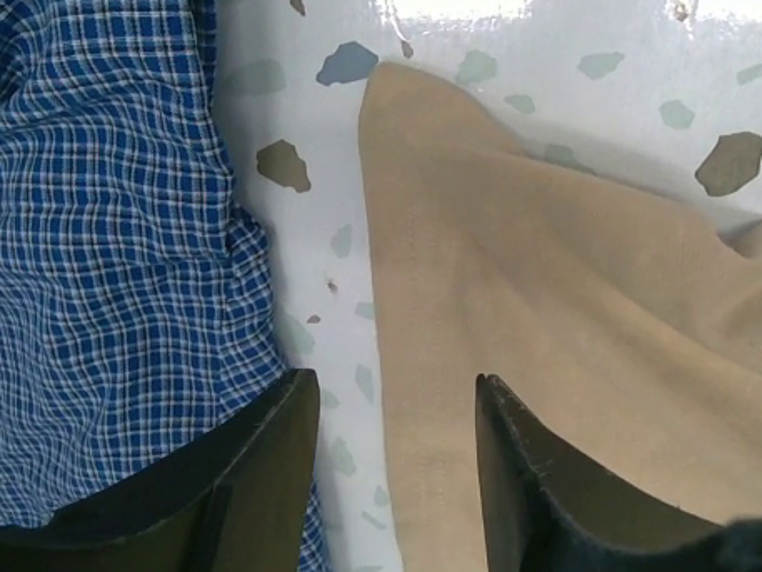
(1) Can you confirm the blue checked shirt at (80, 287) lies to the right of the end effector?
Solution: no
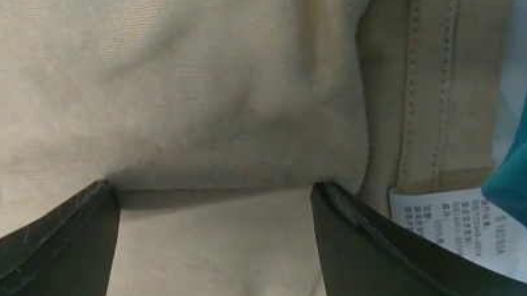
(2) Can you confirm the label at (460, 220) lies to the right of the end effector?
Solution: yes
